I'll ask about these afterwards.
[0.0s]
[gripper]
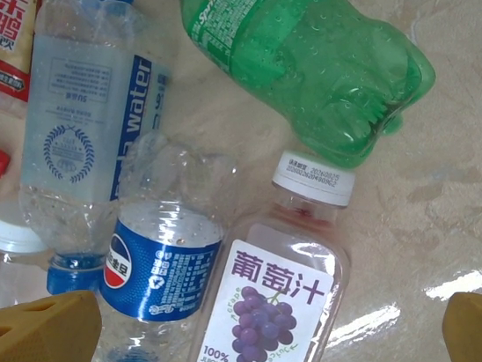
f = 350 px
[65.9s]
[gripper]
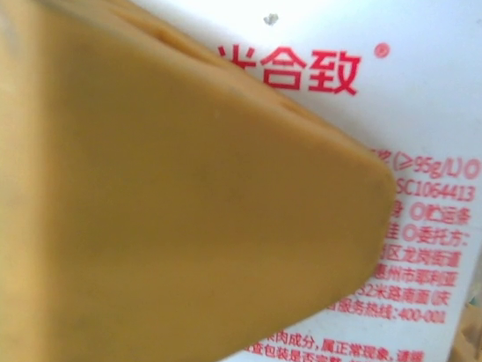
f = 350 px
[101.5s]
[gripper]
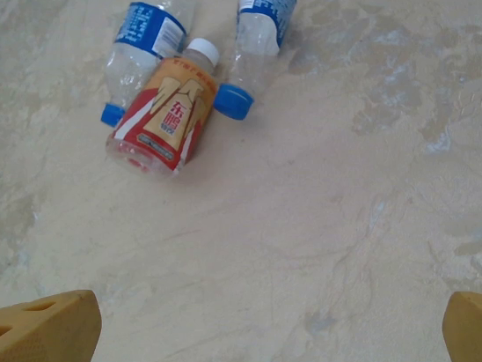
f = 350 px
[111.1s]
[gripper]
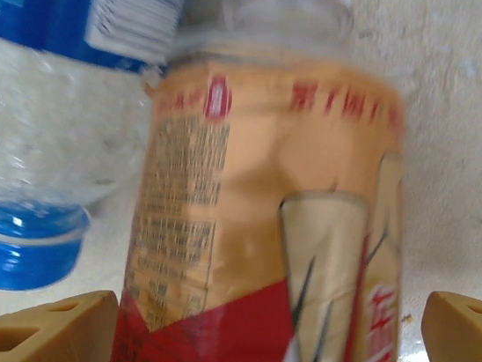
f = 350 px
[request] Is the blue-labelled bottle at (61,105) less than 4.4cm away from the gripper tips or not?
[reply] no
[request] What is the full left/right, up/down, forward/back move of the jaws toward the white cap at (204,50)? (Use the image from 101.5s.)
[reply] 6.2cm left, then 3.8cm up, then 26.4cm forward
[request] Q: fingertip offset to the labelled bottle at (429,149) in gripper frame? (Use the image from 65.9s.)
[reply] 2.4cm right, then 5.4cm up, then 2.0cm back
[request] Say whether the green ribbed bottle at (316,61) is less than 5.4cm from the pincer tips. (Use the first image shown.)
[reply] no
